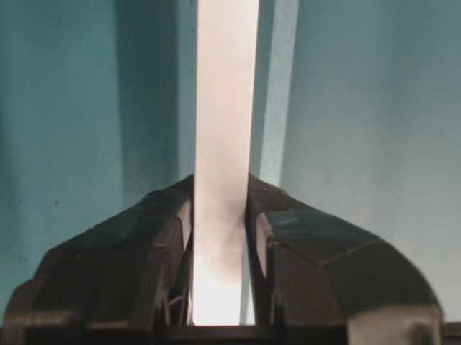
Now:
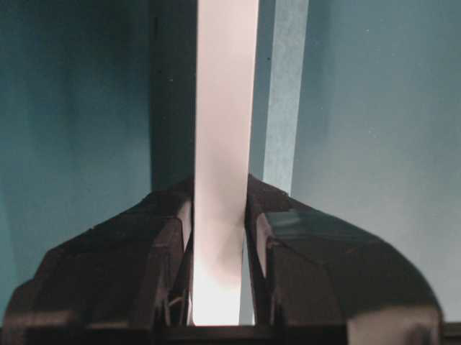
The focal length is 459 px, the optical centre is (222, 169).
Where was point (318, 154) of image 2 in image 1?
[310, 85]
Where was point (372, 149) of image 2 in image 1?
[350, 82]
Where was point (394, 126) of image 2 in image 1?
[366, 64]
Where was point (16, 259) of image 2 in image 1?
[79, 164]
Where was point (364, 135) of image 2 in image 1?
[344, 71]
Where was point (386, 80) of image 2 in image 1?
[360, 29]
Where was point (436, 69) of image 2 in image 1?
[396, 21]
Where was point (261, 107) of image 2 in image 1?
[268, 47]
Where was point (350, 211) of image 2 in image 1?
[333, 131]
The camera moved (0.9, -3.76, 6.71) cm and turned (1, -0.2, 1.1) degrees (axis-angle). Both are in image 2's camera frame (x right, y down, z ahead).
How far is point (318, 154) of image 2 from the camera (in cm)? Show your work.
In image 1: (310, 85)
Lens distortion: small
Corrected for the turn = (310, 85) rotated by (-1, 0.2, -1.1) degrees = (310, 92)
Parallax in y = 92 − 154 = -62 px
Pixels from centre = 92 − 169 = -77 px
Depth = (focal length × move down − pixels from centre × move ahead) / parallax = (459 × (-3.76) − (-77) × 6.71) / (-62) = (-1725.84 − (-516.67)) / (-62) = -1209.17 / (-62) = 19.5 cm
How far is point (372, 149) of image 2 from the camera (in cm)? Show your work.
In image 1: (350, 82)
Lens distortion: small
Corrected for the turn = (350, 82) rotated by (-1, 0.2, -1.1) degrees = (350, 88)
Parallax in y = 88 − 149 = -61 px
Pixels from centre = 88 − 169 = -81 px
Depth = (focal length × move down − pixels from centre × move ahead) / parallax = (459 × (-3.76) − (-81) × 6.71) / (-61) = (-1725.84 − (-543.51)) / (-61) = -1182.33 / (-61) = 19.4 cm
